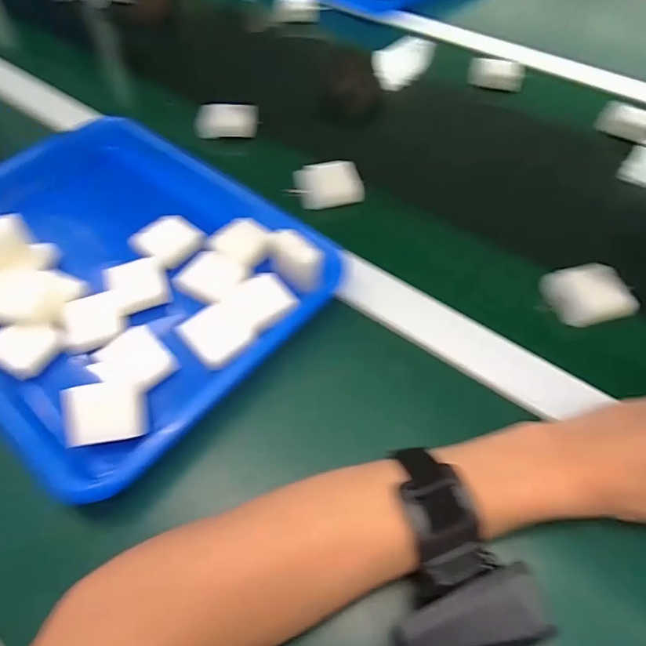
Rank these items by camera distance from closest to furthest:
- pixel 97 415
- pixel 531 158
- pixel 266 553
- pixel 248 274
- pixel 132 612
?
pixel 132 612 < pixel 266 553 < pixel 97 415 < pixel 248 274 < pixel 531 158

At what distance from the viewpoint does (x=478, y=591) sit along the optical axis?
0.731ft

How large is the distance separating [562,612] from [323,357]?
1.309 ft

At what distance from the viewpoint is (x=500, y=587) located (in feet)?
0.73

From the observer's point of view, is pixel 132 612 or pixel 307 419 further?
pixel 307 419

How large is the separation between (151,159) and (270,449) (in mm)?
295

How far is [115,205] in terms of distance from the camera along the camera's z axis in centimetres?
50.8

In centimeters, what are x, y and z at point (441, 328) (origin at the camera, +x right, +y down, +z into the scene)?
(8.8, 0.4, 35.6)

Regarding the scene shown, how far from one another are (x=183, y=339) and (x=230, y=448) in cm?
8.4

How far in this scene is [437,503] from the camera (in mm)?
236

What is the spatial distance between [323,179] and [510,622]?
0.36 meters

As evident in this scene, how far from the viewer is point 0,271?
36.6 centimetres

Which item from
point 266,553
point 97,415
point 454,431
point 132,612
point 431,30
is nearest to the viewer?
point 132,612

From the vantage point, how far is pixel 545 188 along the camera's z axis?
564 millimetres

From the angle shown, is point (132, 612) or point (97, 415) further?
point (97, 415)

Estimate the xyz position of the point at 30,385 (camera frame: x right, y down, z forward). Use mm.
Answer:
(-205, 44, 336)

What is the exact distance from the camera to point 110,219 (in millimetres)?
514

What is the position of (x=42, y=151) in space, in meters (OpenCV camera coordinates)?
(-0.271, -0.165, 0.463)

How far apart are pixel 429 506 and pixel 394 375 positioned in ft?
0.41

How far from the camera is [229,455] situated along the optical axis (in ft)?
1.11

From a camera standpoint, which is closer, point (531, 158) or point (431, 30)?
point (531, 158)

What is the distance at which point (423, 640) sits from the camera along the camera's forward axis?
21.8 cm

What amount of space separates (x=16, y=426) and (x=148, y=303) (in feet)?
0.39
